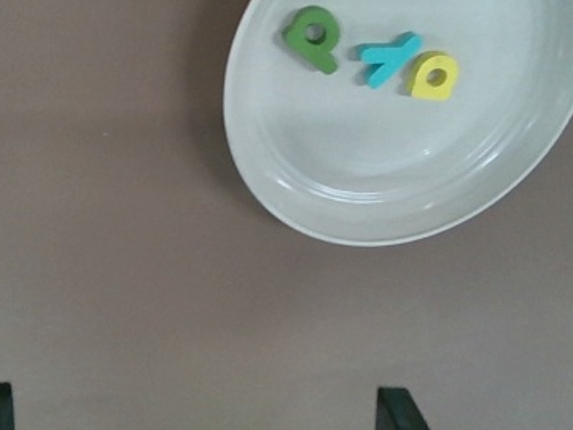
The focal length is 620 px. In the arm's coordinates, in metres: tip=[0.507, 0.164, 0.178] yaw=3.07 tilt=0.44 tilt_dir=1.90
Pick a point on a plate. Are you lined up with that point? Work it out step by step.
Plate: pixel (524, 160)
Where the gripper would land: (151, 118)
Offset right in the picture ≈ 0.209 m
Offset up in the picture ≈ -0.035 m
Picture right, in the arm's axes = (cos(yaw), sin(yaw)) = (cos(3.07), sin(3.07)) = (-0.997, 0.072)
Picture up, in the arm's axes = (-sin(yaw), cos(yaw)) = (-0.072, -0.997)
Move = offset right * picture right + offset up * picture up = 0.209 * (-0.997, 0.072) + (-0.035) * (-0.072, -0.997) = (-0.206, 0.050) m
Target = tip + move = (0.507, 0.164) + (-0.206, 0.050) = (0.301, 0.214) m
Distance to move = sqrt((-0.206)^2 + 0.050^2) = 0.212 m
Lined up (within 0.02 m)? 0.212 >= 0.02, so no
